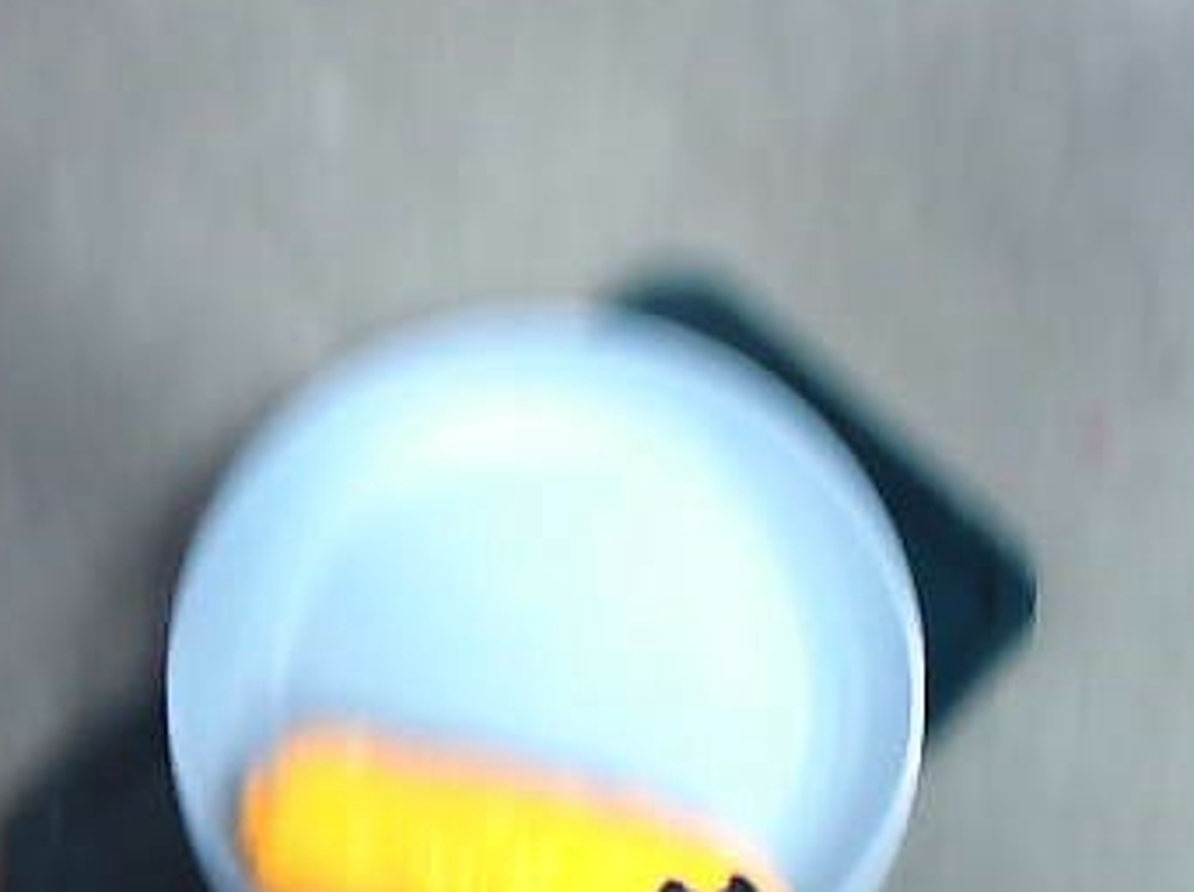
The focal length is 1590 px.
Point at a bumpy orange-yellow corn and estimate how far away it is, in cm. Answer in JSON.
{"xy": [467, 862], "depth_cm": 39.7}
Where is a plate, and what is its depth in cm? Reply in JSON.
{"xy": [554, 536], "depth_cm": 47.5}
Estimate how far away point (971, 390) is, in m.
0.52
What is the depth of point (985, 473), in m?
0.51
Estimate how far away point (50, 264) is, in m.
0.49
